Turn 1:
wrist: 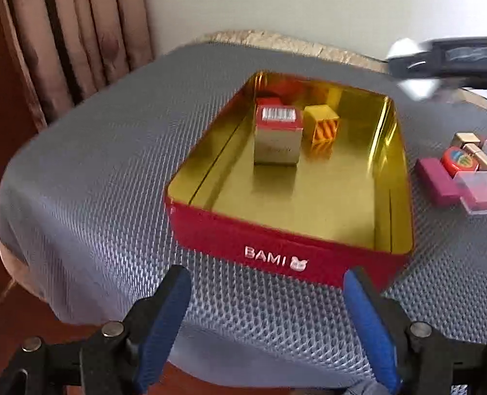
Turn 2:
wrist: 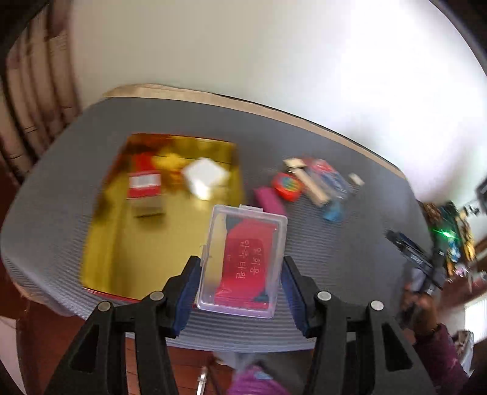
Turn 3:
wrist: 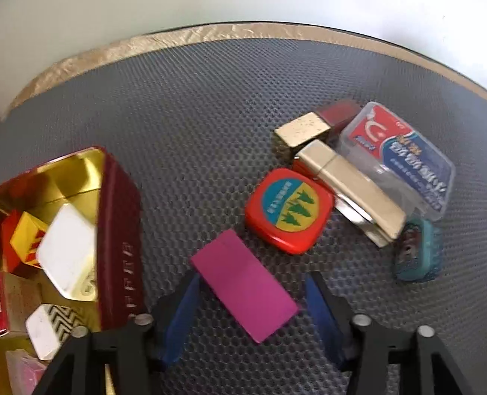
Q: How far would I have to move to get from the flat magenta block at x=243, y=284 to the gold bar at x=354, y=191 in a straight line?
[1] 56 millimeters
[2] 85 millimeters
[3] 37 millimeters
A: [2]
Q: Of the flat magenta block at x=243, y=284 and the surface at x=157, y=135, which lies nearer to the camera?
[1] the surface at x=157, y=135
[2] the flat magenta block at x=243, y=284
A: [2]
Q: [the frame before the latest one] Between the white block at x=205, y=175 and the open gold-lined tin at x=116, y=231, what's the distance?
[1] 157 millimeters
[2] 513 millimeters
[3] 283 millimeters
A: [1]
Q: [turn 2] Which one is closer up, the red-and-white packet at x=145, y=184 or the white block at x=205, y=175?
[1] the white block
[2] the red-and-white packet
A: [2]
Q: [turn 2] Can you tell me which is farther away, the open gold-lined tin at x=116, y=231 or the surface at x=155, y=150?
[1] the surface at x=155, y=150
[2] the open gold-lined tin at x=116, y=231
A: [1]
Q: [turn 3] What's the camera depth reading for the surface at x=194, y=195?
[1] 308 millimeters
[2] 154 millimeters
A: [2]
